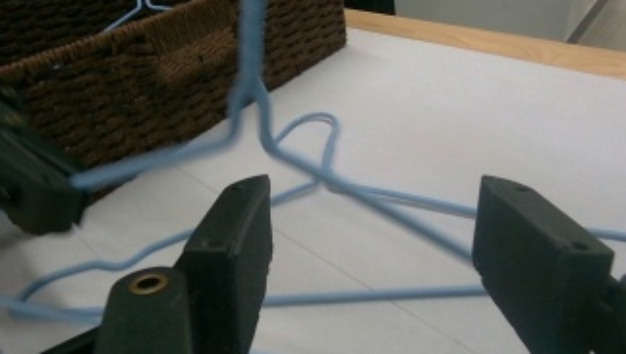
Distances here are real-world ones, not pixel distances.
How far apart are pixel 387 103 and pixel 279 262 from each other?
19.3 centimetres

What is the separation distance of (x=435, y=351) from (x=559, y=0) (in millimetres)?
1700

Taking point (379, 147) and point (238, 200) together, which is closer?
point (238, 200)

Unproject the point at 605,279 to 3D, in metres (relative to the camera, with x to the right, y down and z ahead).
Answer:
(0.048, 0.017, 0.066)

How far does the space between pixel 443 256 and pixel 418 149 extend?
10.7 centimetres

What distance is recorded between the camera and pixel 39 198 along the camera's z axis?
0.165 m

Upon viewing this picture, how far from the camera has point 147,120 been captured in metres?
0.362

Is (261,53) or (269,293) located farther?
(261,53)

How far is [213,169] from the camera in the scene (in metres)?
0.355

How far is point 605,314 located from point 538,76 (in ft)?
1.223

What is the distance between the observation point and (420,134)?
34.3 cm

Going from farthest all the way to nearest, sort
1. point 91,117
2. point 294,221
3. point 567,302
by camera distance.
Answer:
point 91,117 > point 294,221 > point 567,302

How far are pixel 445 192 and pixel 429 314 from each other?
0.097 meters

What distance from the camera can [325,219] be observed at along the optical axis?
0.289 meters

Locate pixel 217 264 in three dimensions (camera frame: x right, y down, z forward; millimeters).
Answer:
(-16, 15, 71)

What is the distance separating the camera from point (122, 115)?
34.3cm

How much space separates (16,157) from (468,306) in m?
0.221

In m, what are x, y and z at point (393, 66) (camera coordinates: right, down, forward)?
(0.085, -0.115, 0.440)

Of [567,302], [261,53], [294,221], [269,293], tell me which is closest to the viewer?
[567,302]

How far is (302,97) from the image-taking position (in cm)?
42.2

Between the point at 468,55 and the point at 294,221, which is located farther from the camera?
the point at 468,55

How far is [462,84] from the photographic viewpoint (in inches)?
15.37

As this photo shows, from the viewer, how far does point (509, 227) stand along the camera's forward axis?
83mm
